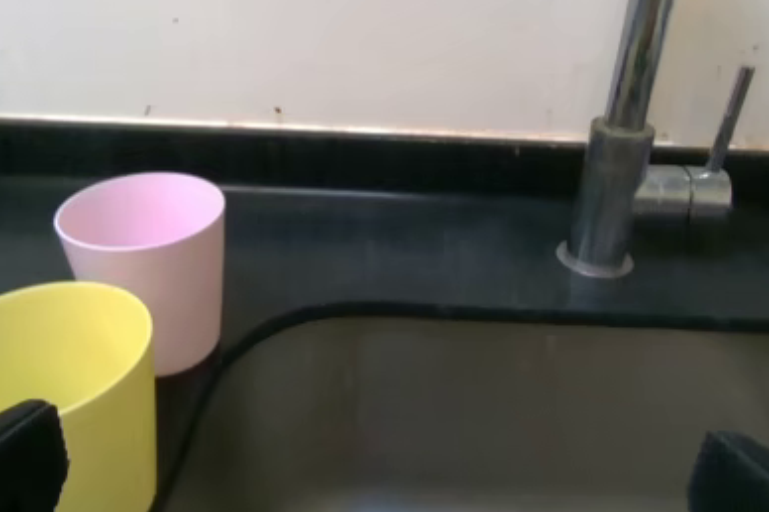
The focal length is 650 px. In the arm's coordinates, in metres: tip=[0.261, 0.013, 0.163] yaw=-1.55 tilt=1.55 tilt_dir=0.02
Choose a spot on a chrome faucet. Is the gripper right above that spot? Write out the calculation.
Chrome faucet: pixel (649, 58)
Spot straight below the gripper: below the image
Gap right in the image ≈ 0.143 m
Gap up in the image ≈ 0.286 m
Image right, in the arm's axes = (cos(yaw), sin(yaw)) = (cos(-1.55), sin(-1.55)) = (0.021, -1.000)
Image up, in the arm's axes = (-sin(yaw), cos(yaw)) = (1.000, 0.021)
Move = gap right × image right + gap up × image up = 0.143 × (0.021, -1.000) + 0.286 × (1.000, 0.021) = (0.289, -0.137) m
New position = tip + move = (0.261, 0.013) + (0.289, -0.137) = (0.550, -0.124) m
Distance to move = √(0.289² + (-0.137)²) = 0.320 m
Lined up (within 0.02 m)? 0.320 ≥ 0.02, so no
